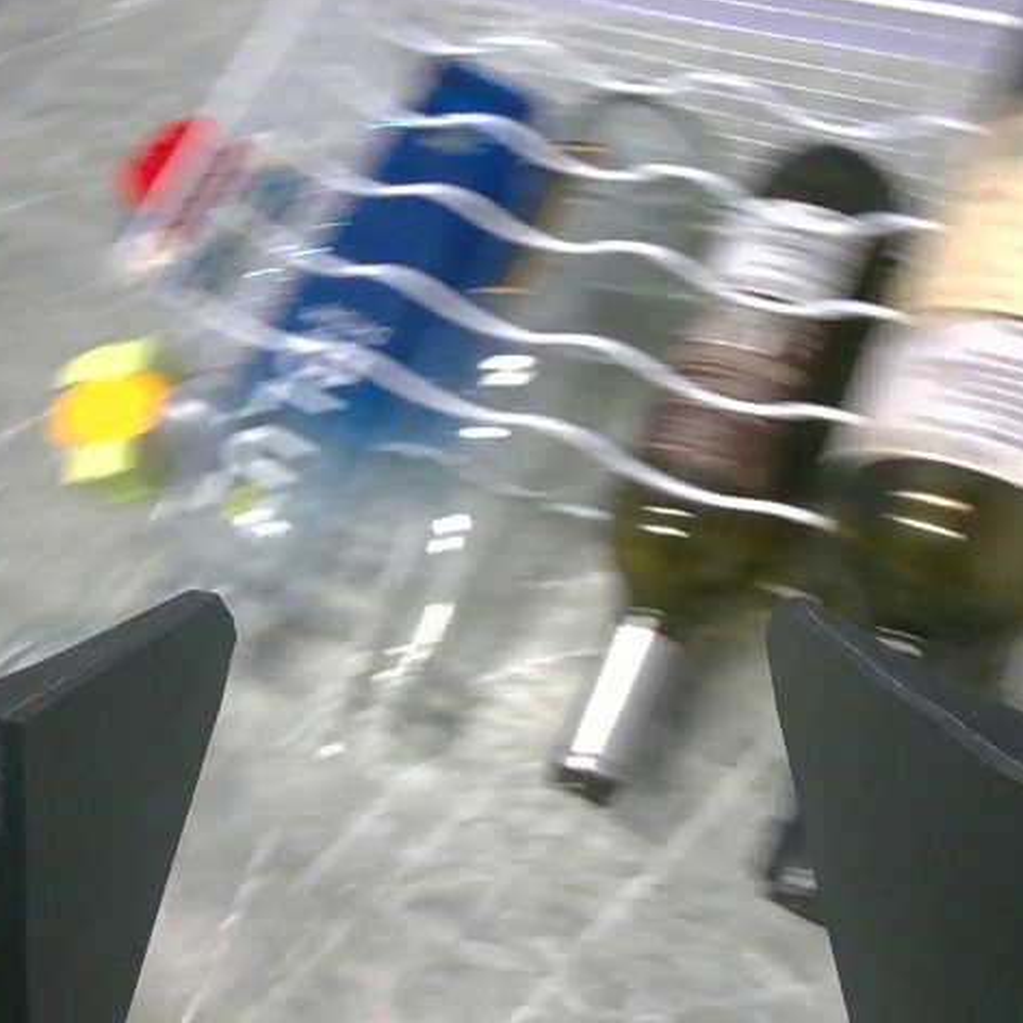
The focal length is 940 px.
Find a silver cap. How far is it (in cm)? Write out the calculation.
Location: (610, 718)
Edges: (577, 792), (653, 620)
Apparent size = √((653 − 577)² + (792 − 620)²) = 188 px
Real size ≈ 7.2 cm
Depth = focal length × real size / apparent size = 940 × 7.2 / 188 = 36.0 cm
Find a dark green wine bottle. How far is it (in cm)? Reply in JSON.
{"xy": [1006, 389], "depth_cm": 24.7}
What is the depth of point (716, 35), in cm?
53.5
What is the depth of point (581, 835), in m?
0.40
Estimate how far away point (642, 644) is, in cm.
36.9
